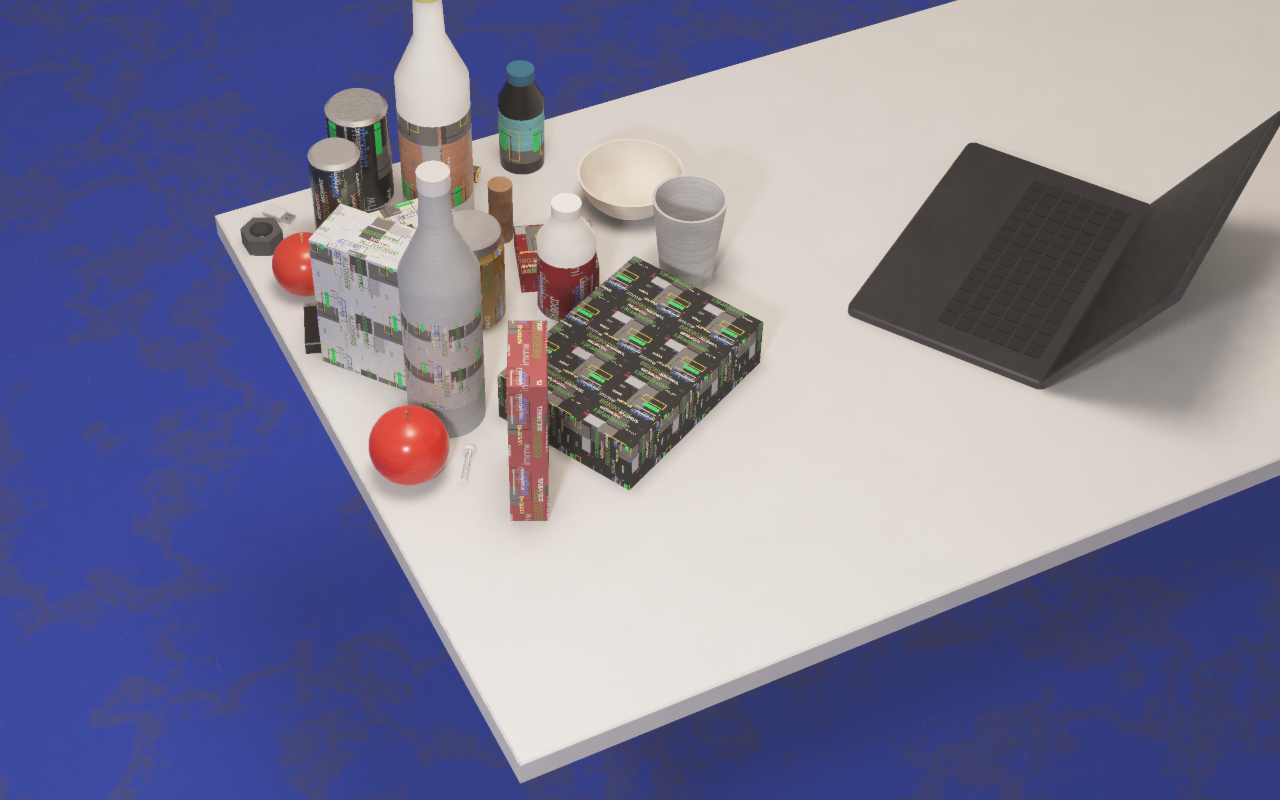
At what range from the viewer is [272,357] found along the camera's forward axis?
10.286 ft

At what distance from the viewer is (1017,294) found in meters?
2.154

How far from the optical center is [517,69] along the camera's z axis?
2.216 m

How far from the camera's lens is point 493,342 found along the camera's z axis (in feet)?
6.895

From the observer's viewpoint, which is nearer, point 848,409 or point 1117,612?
point 848,409

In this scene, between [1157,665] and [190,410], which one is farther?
[190,410]

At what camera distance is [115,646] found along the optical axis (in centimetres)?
274.6

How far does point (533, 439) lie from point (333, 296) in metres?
0.283

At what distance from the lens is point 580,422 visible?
6.389 feet

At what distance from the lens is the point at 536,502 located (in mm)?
1915

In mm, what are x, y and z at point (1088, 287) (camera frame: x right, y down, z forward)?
(469, -118, 2164)

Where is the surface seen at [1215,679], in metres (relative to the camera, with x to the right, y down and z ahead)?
(0.765, 0.371, 2.751)

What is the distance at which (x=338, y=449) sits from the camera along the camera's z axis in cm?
202.1

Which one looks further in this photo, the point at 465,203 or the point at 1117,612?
the point at 1117,612

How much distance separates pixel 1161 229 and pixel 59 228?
189.9 cm

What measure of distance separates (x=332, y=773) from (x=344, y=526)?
413 mm

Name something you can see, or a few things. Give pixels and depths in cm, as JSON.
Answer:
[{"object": "bottle", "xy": [564, 259], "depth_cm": 204.3}, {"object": "box", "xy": [528, 419], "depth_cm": 183.6}]

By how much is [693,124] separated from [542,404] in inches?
25.24
